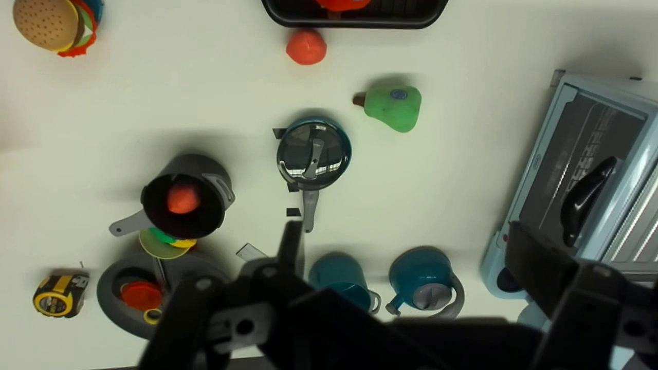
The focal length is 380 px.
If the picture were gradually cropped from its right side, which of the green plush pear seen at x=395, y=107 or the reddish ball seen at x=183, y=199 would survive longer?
the reddish ball
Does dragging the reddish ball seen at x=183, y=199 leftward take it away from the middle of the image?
yes
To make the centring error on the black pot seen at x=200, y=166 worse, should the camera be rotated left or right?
right
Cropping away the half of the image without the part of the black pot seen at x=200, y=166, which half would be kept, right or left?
left
